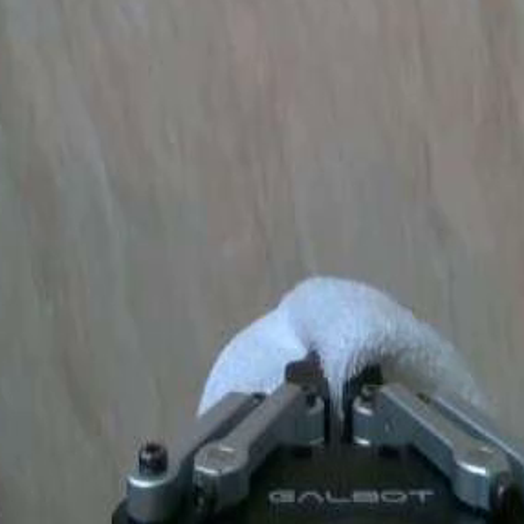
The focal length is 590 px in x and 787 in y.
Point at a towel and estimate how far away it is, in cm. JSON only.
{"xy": [345, 319], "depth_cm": 19.0}
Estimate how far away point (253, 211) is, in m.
0.384
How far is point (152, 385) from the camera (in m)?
0.399
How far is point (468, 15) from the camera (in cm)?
36.6
